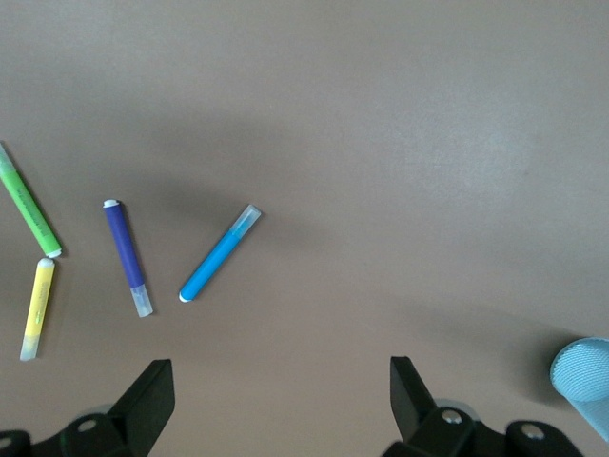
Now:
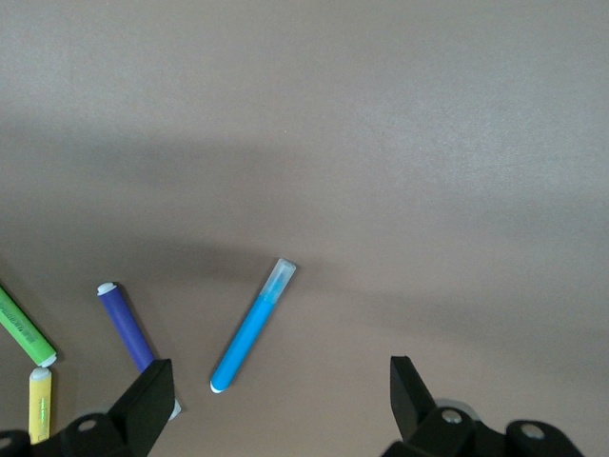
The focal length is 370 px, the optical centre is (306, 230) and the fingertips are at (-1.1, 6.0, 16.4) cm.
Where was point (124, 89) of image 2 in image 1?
[151, 49]
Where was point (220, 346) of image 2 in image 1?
[192, 265]
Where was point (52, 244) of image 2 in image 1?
[73, 160]
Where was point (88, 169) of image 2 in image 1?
[113, 107]
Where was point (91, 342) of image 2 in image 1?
[91, 245]
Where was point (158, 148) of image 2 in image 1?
[170, 100]
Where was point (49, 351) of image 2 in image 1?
[56, 246]
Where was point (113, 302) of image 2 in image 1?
[114, 216]
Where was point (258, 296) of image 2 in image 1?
[228, 230]
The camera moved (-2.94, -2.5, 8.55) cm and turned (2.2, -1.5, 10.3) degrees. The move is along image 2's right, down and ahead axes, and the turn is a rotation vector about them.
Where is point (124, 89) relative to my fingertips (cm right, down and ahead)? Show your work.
Same point in image 1: (151, 49)
Lens distortion: small
Corrected for the turn = (151, 49) rotated by (-2.2, 1.5, -10.3) degrees = (137, 97)
Parallax in x = 137 - 124 = 13 px
Pixels from centre = 137 - 306 = -169 px
Depth = (focal length * move right - pixels from centre * move ahead) / parallax = (370 * (-2.94) - (-169) * 8.55) / 13 = (-1087.8 - (-1444.95)) / 13 = 357.15 / 13 = 27.5 cm
Right of the camera ≈ -13.7 cm
Down from the camera ≈ -10.5 cm
Offset = (right, down, depth) - fingertips = (-13.7, -10.5, 27.5) - (-1.1, 6.0, 16.4) = (-12.6, -16.5, 11.1) cm
Would closing now pinch that exact spot? no
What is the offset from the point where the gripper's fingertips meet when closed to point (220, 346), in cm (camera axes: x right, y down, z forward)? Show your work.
Same point in image 1: (192, 265)
Lens distortion: small
Corrected for the turn = (192, 265) rotated by (-2.2, 1.5, -10.3) degrees = (211, 298)
Parallax in y = 298 - 346 = -48 px
Pixels from centre = 298 - 230 = 68 px
Depth = (focal length * move down - pixels from centre * move ahead) / parallax = (370 * (-2.5) - 68 * 8.55) / (-48) = (-925 - 581.4) / (-48) = -1506.4 / (-48) = 31.4 cm
Right of the camera = (x - centre x) * depth / focal length = (220 - 306) * 31.4 / 370 = -7.3 cm
Down from the camera = (y - centre y) * depth / focal length = (346 - 230) * 31.4 / 370 = 9.8 cm
Offset = (right, down, depth) - fingertips = (-7.3, 9.8, 31.4) - (-1.1, 6.0, 16.4) = (-6.2, 3.8, 15.0) cm
Would closing now pinch that exact spot? no
